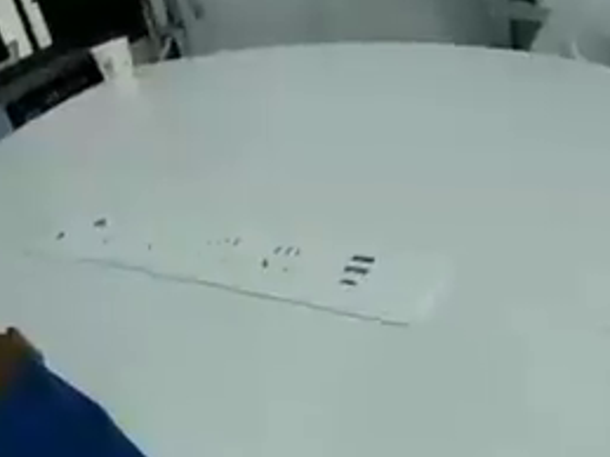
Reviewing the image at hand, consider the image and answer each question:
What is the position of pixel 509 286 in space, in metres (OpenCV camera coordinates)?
(0.107, 0.025, 0.245)

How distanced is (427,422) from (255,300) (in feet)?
0.37

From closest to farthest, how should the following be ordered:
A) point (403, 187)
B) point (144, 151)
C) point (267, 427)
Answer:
point (267, 427), point (403, 187), point (144, 151)

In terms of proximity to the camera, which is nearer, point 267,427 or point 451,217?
point 267,427

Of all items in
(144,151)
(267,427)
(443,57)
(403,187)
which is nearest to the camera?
(267,427)

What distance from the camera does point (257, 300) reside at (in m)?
0.26

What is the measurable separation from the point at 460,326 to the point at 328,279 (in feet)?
0.25

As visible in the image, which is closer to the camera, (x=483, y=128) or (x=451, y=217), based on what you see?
(x=451, y=217)

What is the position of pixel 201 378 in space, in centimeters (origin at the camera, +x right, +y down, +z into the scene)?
(-4.6, 6.7, 21.4)

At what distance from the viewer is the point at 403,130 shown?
439mm

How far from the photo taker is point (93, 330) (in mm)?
252

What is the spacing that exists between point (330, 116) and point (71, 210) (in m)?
0.26

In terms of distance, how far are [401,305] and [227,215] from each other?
0.490 feet

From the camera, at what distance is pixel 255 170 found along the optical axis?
0.40m

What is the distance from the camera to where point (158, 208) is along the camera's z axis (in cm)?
37.0

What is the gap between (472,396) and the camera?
188 mm

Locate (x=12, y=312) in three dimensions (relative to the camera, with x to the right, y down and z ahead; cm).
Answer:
(-18.8, 4.8, 28.1)

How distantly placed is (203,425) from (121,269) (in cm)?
14.6

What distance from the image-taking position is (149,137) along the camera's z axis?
53.0cm

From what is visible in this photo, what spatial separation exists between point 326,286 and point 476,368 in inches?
3.62

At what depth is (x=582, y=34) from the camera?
84.1 cm

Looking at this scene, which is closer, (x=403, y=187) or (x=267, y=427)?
(x=267, y=427)

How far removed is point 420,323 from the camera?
228mm
